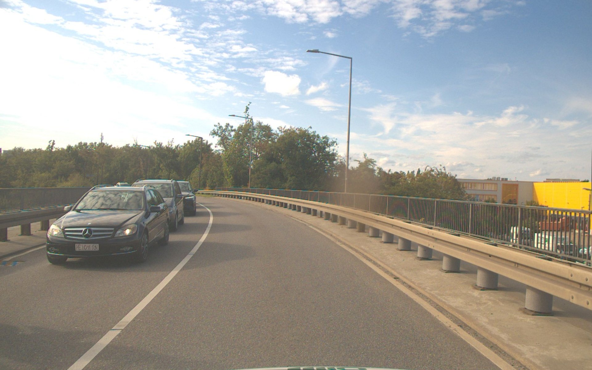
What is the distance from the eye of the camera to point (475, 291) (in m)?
6.83

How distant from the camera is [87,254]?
9.02m

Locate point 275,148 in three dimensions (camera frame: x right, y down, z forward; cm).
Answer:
(-286, -363, 5698)

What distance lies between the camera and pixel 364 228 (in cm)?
1482

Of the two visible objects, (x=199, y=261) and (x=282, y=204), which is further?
(x=282, y=204)

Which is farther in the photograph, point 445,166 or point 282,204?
point 445,166

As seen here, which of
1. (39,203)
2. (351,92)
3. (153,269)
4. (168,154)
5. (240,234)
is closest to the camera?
(153,269)

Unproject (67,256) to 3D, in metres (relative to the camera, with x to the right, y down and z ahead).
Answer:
(-4.15, 1.27, 8.82)

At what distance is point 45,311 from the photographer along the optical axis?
6.10 m

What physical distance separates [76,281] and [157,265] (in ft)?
5.19

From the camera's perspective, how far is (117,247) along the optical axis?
30.1 feet

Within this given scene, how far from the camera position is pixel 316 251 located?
1133 centimetres

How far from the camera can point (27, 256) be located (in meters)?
10.6

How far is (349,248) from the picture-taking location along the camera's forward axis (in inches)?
469

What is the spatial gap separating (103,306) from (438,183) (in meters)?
61.0

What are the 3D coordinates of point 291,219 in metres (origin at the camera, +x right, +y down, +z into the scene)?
(-0.40, 1.52, 21.23)

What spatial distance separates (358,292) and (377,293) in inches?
11.0

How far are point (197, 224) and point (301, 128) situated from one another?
159ft

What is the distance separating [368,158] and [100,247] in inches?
2572

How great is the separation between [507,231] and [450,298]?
6.35m

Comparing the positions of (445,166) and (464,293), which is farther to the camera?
(445,166)

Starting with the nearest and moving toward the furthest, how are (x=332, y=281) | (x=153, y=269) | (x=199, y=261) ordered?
(x=332, y=281)
(x=153, y=269)
(x=199, y=261)

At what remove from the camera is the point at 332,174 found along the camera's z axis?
5744 cm
